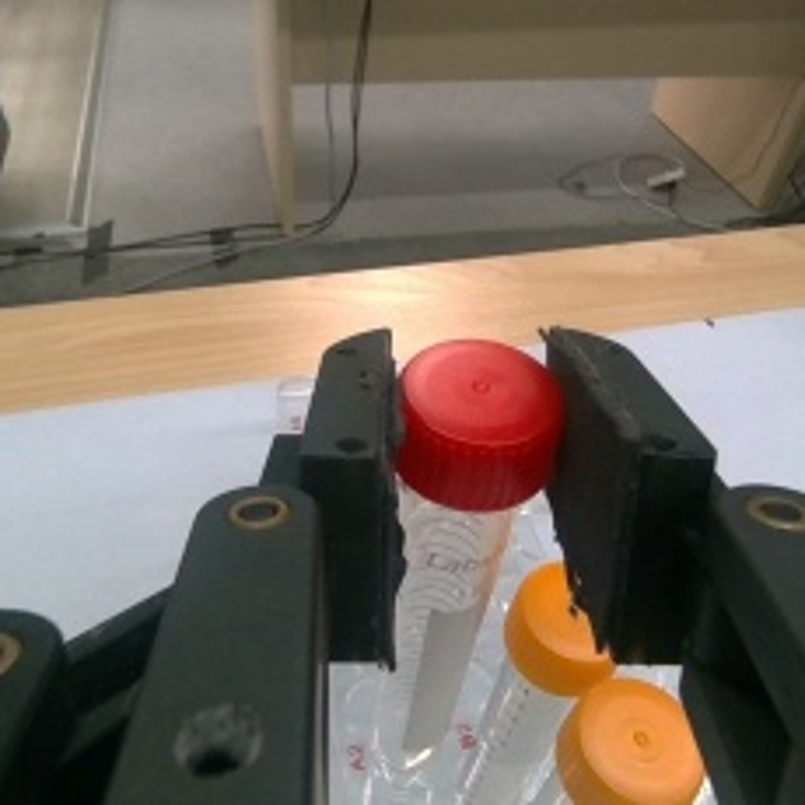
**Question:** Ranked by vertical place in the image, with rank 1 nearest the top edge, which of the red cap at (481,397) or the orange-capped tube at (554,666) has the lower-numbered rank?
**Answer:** the red cap

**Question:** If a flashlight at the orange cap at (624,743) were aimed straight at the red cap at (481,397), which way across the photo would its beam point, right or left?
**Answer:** left

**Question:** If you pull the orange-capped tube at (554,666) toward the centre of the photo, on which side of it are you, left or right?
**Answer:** left

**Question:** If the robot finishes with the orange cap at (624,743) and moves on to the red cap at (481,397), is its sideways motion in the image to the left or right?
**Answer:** left

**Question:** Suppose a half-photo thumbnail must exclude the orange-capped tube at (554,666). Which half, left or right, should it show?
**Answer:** left

